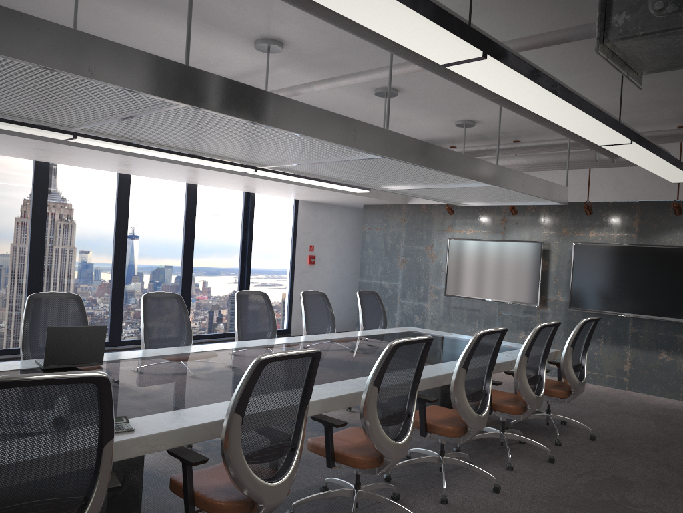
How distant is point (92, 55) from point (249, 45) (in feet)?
8.92

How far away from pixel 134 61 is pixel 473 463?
3.79 metres

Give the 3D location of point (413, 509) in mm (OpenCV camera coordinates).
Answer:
(457, 1613, 3769)

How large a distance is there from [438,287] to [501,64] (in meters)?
7.56

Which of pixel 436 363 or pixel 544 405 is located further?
pixel 544 405

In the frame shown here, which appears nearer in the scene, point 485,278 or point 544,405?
point 544,405

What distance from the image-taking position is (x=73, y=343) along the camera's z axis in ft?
12.6

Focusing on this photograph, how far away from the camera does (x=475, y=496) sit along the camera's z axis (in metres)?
4.05

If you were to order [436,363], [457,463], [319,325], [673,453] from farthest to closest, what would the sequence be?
[319,325]
[673,453]
[436,363]
[457,463]

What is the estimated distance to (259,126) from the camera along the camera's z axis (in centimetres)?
346

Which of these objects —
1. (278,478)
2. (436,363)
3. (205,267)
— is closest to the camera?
(278,478)

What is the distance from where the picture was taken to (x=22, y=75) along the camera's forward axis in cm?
267

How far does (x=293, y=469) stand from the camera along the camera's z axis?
2.78m

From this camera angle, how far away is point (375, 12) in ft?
6.79

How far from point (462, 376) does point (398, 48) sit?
2.14 metres

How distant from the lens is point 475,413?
4.05 meters

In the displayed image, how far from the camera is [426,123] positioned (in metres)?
7.70

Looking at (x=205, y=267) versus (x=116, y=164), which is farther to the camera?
(x=205, y=267)

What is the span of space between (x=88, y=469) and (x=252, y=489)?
0.74 m

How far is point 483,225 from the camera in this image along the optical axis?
30.9ft

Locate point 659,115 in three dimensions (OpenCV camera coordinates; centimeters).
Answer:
(355, -157, 662)

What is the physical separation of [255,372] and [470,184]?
11.7ft

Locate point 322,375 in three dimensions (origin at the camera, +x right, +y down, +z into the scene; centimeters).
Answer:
(-13, 83, 413)
